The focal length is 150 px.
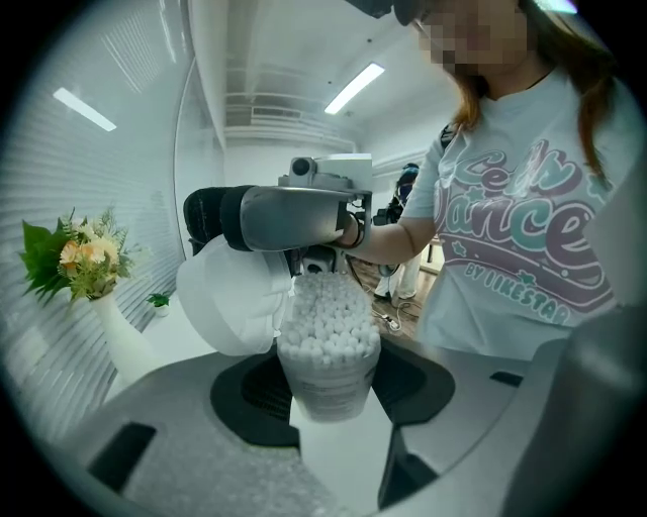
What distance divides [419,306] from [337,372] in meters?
2.051

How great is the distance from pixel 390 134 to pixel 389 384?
3.883 m

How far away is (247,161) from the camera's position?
243.0cm

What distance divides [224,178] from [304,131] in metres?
1.782

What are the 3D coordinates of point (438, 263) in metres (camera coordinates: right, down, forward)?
(2.128, 0.052, 2.598)

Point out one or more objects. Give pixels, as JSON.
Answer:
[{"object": "clear cotton swab container", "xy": [327, 353]}]

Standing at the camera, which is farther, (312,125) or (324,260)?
(312,125)

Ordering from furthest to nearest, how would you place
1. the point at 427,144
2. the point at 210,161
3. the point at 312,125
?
the point at 312,125, the point at 427,144, the point at 210,161

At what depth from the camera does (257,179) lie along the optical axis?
8.580ft

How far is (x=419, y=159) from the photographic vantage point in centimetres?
212.5

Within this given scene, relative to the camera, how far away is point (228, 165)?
2.278m

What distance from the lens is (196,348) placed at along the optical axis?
27.1 cm

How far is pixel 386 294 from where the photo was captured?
1.886 meters

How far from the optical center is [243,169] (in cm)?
243.3

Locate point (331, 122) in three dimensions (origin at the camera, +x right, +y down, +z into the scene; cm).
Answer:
(5.5, -297.4, 262.9)

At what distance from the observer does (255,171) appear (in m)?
2.559

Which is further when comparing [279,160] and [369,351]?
[279,160]

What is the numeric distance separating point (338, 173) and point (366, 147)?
13.520 ft
